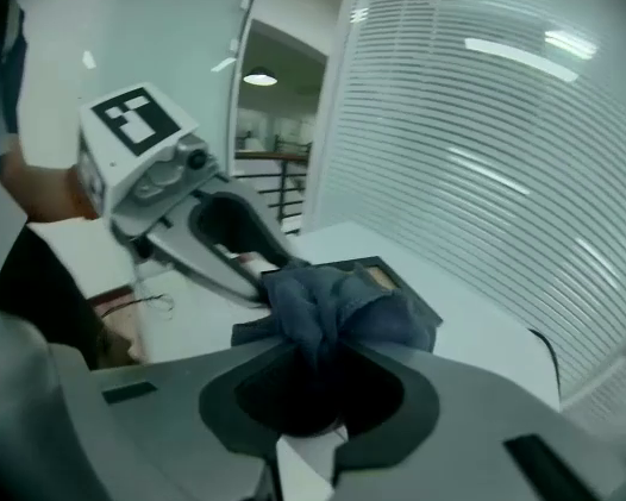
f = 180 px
How far is the bunched cloth near [325, 305] from where the picture was taken? -> 4.1 in
Point [343, 218] further away than point [169, 225]? -> yes
need distance point [344, 211] to the bunched cloth near [325, 305] -> 19.5 in
